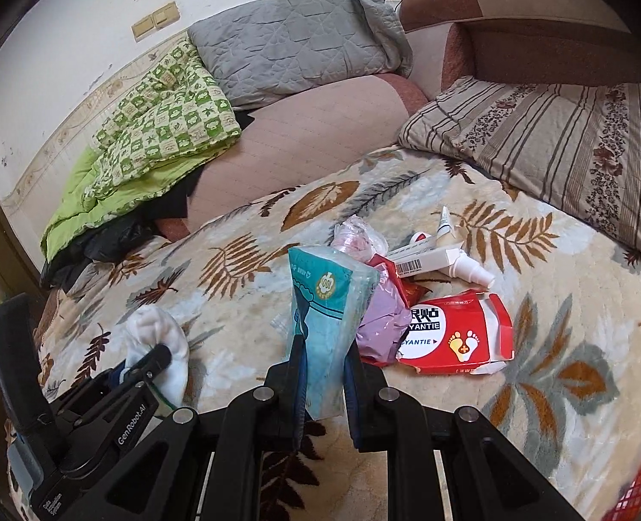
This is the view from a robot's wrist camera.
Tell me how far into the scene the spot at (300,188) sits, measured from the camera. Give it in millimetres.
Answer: 546 millimetres
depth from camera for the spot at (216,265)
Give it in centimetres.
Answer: 38.9 centimetres
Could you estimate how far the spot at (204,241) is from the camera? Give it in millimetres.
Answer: 480 millimetres
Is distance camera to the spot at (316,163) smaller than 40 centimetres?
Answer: no
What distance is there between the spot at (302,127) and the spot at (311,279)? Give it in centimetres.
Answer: 54.8 centimetres
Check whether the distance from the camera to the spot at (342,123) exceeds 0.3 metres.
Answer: yes
